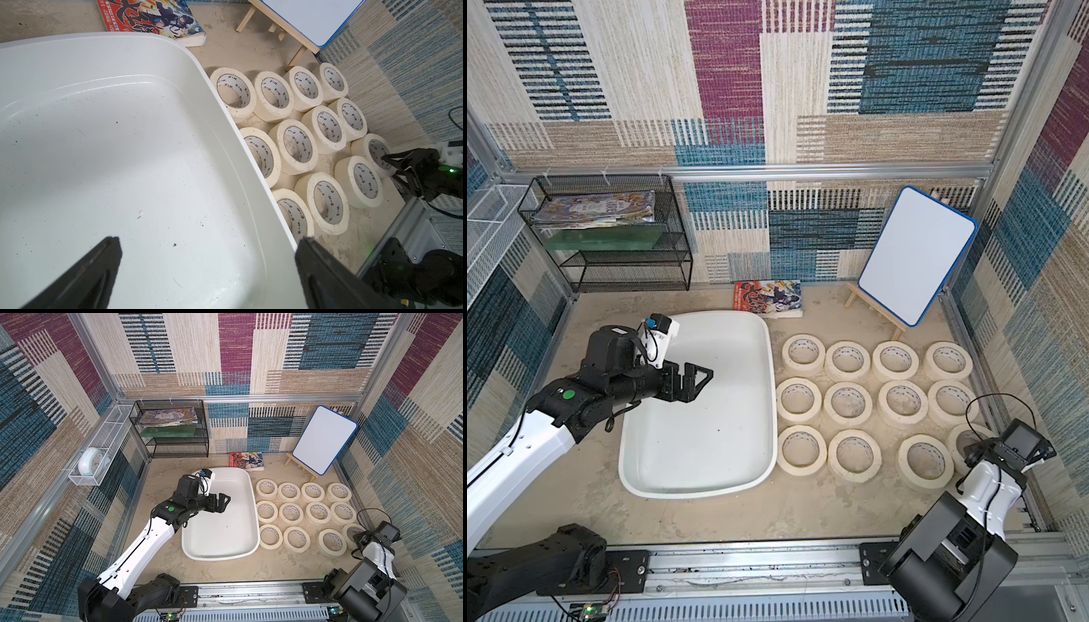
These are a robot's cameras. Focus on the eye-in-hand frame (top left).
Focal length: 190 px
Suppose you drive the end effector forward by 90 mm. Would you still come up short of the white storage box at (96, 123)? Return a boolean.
true
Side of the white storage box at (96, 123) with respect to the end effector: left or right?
The white storage box at (96, 123)? left.
